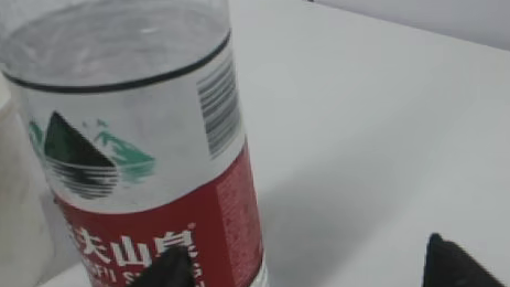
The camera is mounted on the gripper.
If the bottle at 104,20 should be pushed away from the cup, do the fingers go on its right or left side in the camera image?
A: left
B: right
A

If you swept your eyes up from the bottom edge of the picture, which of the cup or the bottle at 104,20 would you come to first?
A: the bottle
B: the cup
B

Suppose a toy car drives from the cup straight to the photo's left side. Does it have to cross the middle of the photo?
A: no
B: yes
A

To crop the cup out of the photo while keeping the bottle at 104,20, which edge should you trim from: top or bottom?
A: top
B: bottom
B

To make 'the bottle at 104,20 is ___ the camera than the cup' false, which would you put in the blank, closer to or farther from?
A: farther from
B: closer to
A

